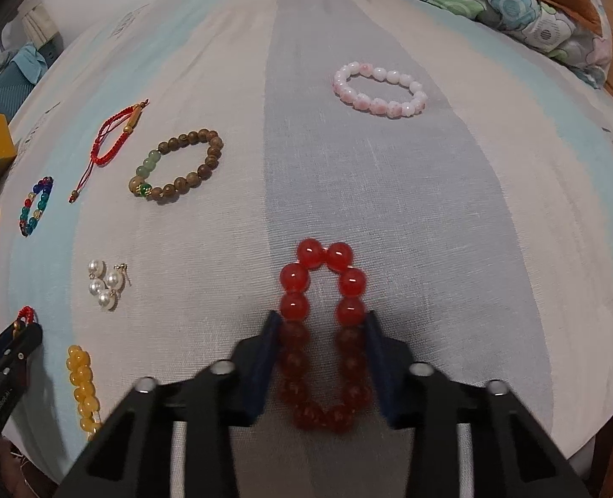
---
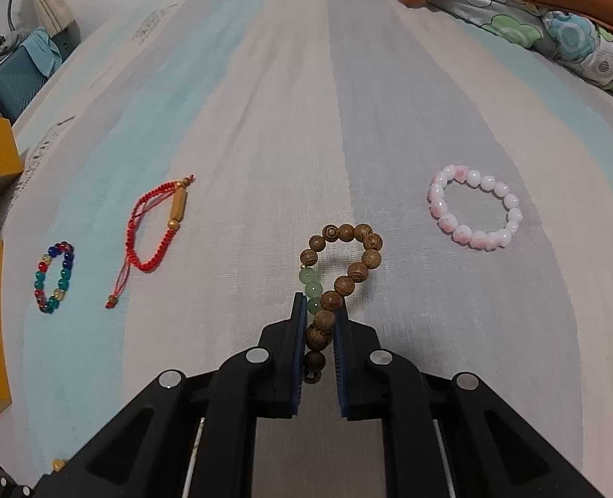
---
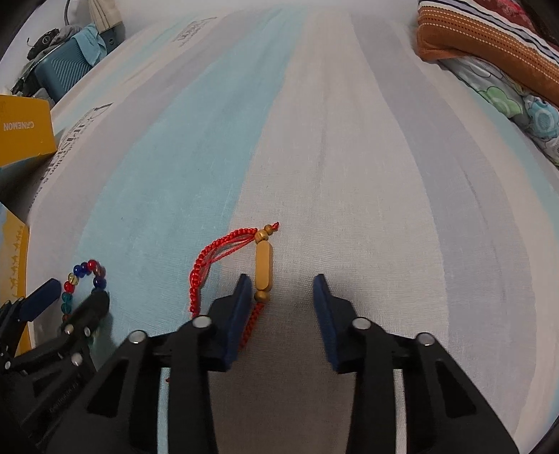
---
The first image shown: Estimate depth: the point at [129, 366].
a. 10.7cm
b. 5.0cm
a

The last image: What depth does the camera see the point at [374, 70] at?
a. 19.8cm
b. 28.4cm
b

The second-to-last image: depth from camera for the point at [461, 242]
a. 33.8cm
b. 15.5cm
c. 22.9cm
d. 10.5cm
b

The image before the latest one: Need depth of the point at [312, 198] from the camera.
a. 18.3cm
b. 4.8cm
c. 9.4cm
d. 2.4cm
a

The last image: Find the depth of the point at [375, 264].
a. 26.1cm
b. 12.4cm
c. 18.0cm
b

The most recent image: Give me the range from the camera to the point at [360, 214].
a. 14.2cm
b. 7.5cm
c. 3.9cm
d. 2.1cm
a

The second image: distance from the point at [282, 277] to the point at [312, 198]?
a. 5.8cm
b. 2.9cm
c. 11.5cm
a

